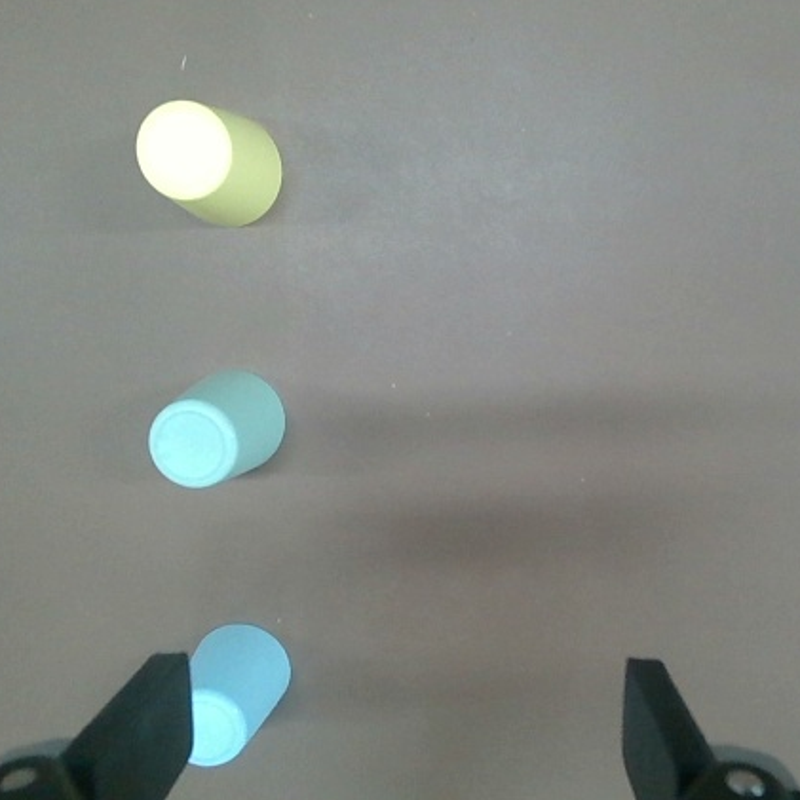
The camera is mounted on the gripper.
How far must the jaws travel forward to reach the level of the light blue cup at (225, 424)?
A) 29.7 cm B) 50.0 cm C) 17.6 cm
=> A
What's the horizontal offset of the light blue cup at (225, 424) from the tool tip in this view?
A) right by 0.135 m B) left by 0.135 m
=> B
